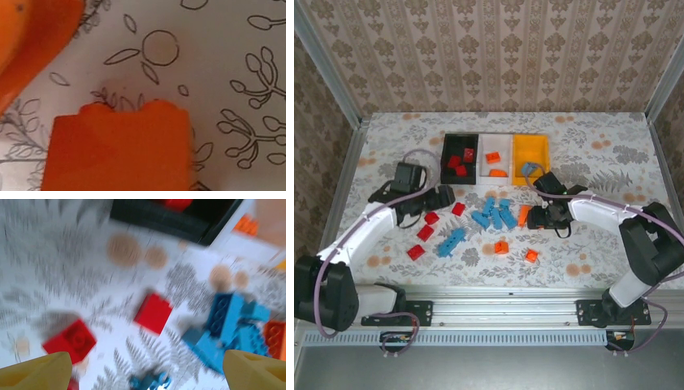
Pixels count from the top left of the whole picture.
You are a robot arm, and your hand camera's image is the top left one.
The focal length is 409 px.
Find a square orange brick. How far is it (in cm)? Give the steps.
Position in the image: (115, 185)
Endpoints: (40, 190), (191, 185)
Apparent size = √((191 - 40)² + (190 - 185)²) = 151 px
Physical size ≈ 3.2 cm
Distance = focal length × physical size / apparent size = 409 × 3.2 / 151 = 8.7 cm
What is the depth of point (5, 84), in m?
0.10
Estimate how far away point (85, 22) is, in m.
0.10
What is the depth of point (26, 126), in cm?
11.1
